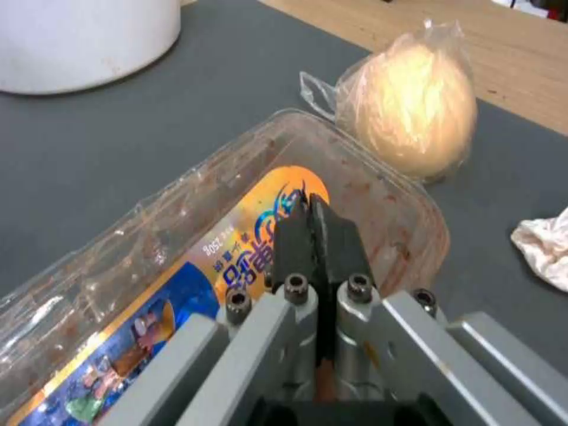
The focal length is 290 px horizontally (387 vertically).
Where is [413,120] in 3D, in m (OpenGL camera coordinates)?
(0.080, 0.040, -0.178)

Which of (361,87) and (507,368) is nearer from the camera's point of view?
(507,368)

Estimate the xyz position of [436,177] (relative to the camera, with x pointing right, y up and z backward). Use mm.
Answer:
(103, 15, -192)

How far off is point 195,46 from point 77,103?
0.118 meters

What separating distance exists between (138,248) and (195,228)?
31mm

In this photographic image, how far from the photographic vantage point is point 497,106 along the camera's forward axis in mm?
247

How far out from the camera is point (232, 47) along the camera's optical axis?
29.8 cm

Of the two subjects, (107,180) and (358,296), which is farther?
(107,180)

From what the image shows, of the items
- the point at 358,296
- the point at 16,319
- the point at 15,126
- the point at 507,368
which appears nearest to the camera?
the point at 507,368

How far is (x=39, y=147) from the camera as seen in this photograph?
8.04 inches

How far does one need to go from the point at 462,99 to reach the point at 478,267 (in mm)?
79

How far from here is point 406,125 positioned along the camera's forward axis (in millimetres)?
179

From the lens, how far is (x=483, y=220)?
176 millimetres

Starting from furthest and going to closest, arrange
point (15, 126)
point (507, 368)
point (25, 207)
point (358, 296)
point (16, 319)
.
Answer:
point (15, 126) > point (25, 207) > point (16, 319) > point (358, 296) > point (507, 368)

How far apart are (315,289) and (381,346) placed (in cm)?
2.6

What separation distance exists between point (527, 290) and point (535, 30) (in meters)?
0.333

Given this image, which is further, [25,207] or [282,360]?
[25,207]

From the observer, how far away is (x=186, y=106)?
236 mm

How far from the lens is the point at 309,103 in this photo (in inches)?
9.56

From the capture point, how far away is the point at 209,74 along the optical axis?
266 millimetres

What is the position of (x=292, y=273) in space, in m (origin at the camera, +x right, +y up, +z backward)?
(0.003, -0.017, -0.099)

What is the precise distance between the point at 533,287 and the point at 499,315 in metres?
0.028

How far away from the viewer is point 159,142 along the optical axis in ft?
0.689
